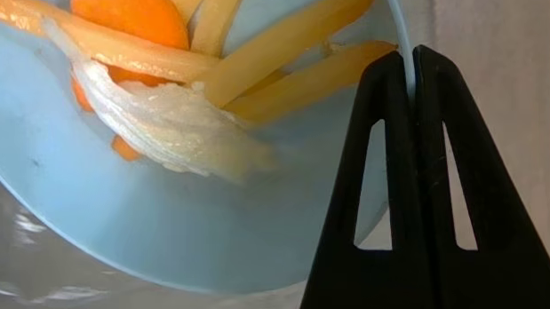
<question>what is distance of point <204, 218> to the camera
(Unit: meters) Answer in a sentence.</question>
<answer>The estimated depth of point <204, 218> from the camera is 0.17m.</answer>
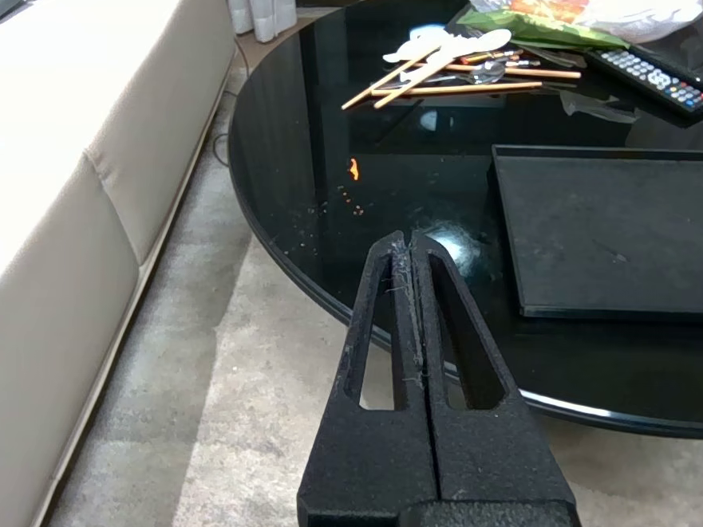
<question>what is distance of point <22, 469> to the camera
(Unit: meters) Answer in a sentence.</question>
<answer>The estimated depth of point <22, 469> from the camera is 0.63m.</answer>
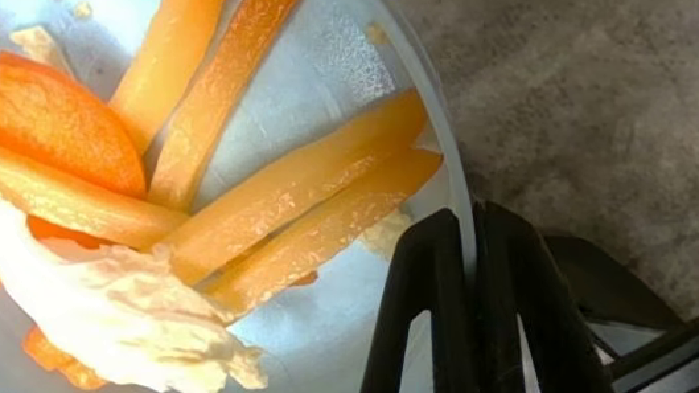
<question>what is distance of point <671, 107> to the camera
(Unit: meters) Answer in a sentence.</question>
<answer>The estimated depth of point <671, 107> from the camera is 0.70m.</answer>
